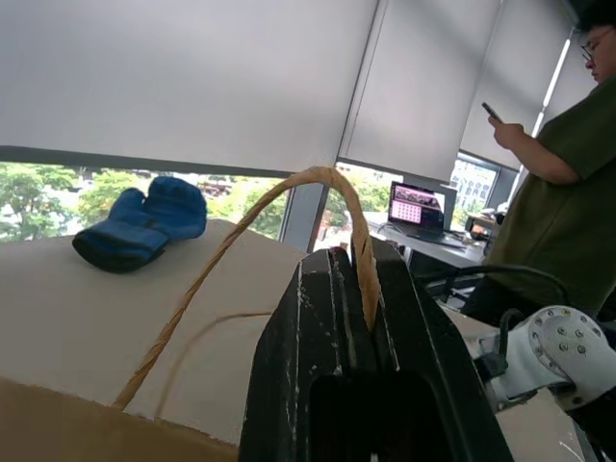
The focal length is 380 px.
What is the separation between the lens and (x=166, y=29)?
2.397 ft

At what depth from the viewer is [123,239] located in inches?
22.53

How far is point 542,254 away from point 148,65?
1007 millimetres

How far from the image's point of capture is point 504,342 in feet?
0.993

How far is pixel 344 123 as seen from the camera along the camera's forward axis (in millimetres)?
1213

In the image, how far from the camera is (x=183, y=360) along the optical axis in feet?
1.271

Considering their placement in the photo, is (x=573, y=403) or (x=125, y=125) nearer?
(x=573, y=403)

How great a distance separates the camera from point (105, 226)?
59.4 centimetres

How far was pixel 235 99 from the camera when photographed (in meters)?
0.895

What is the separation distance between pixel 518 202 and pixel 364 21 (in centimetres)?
69.2

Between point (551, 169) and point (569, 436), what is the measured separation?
28.21 inches

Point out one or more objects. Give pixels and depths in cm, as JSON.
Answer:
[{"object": "person", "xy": [568, 164], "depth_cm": 91.6}]

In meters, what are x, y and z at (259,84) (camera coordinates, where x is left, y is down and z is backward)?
(0.116, -0.360, -0.930)

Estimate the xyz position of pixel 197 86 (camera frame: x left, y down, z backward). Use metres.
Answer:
(0.234, -0.312, -0.815)

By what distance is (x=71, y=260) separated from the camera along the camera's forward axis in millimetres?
552

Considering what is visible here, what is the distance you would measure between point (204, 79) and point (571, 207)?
3.032 ft

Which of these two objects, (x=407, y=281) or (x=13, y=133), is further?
(x=13, y=133)

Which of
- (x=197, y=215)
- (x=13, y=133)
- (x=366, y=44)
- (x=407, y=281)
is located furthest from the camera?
(x=366, y=44)
